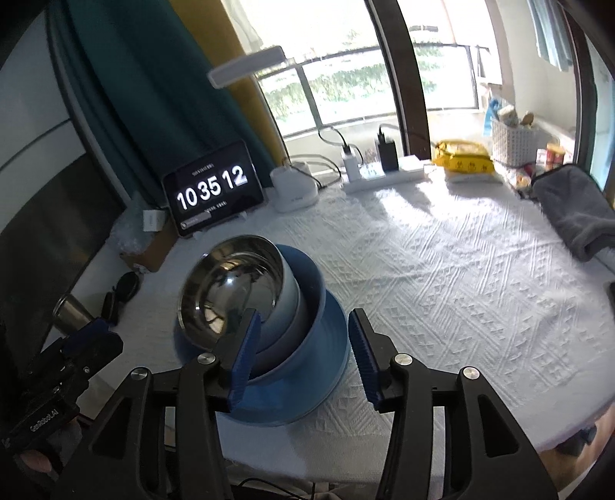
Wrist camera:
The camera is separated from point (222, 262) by 23.7 cm.
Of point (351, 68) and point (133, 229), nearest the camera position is point (133, 229).
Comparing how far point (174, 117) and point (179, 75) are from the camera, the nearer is point (179, 75).
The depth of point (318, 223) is 45.4 cm.
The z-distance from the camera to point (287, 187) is 52.6 cm.
